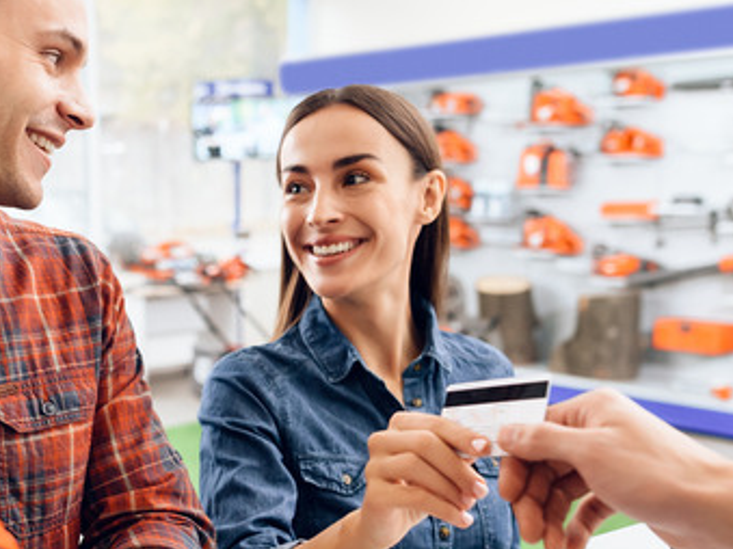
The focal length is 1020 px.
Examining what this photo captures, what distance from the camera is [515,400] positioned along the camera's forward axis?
1.30 meters

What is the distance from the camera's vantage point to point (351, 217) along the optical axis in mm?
1918

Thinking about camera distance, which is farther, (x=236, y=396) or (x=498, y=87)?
(x=498, y=87)

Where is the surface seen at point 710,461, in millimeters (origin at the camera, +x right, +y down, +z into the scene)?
(346, 193, 1107)

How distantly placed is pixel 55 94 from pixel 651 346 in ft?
19.2

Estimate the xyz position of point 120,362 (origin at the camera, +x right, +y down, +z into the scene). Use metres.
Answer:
(-0.40, 0.14, 1.60)

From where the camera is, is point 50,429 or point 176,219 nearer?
point 50,429

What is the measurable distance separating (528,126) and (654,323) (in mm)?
1531

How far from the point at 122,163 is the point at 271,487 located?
22.6 feet

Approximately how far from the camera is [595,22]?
6396 mm

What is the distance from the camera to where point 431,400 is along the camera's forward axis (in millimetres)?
1927

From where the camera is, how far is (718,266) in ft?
20.9

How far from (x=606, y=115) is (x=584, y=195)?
0.53 meters

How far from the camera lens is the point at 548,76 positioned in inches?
278

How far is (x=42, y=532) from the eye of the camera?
1421mm

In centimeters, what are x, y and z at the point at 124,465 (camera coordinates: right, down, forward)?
(-37, 30, 153)

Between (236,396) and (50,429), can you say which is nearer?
(50,429)

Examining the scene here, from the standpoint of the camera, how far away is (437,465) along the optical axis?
51.5 inches

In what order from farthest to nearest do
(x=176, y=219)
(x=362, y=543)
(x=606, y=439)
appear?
(x=176, y=219) > (x=362, y=543) > (x=606, y=439)

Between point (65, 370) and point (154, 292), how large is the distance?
5514 mm

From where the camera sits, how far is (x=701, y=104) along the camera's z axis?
644 centimetres

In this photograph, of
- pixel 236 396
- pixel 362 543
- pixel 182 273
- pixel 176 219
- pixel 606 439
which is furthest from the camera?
pixel 176 219

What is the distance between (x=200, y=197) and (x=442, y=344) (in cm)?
692
